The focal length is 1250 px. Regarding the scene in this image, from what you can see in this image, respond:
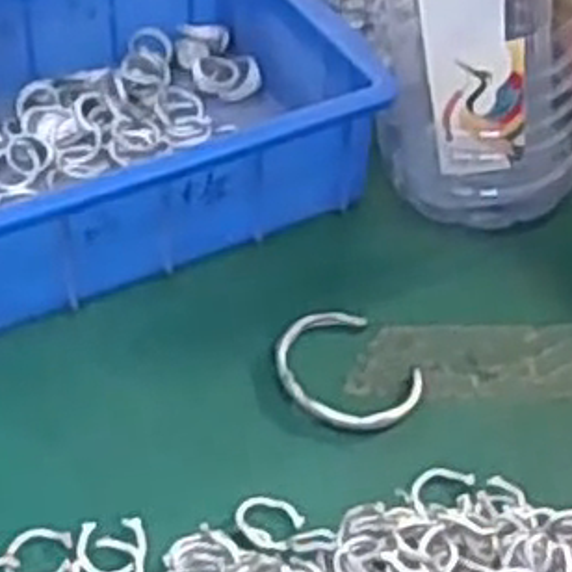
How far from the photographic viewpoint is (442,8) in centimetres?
60.2

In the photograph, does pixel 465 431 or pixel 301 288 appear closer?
pixel 465 431

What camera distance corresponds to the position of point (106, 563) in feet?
1.538

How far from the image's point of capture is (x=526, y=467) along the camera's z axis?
19.83 inches

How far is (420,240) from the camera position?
1.985 feet

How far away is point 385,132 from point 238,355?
15.3 cm

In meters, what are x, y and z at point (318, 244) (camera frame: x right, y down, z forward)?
(0.016, -0.020, 0.596)

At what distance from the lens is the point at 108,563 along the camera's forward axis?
46.9 cm

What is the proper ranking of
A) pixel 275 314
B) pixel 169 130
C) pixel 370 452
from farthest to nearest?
pixel 169 130
pixel 275 314
pixel 370 452

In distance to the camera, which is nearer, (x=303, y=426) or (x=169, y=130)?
(x=303, y=426)

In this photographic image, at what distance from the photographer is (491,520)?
0.454 m

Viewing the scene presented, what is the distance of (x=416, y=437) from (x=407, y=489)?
0.028m

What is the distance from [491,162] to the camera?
23.20 inches

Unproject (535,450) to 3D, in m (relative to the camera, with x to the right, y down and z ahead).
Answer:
(0.103, 0.068, 0.510)

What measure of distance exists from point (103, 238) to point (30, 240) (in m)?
0.034

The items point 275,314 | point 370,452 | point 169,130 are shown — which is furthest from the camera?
point 169,130

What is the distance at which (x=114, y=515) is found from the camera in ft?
1.595

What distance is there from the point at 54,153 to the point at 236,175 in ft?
0.365

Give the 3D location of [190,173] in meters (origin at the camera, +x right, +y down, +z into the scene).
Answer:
(-0.042, -0.049, 0.550)

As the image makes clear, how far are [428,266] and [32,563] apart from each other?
0.232 m

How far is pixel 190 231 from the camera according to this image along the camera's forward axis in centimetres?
56.7

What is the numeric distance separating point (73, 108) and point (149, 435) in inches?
7.87

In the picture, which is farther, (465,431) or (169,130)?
(169,130)
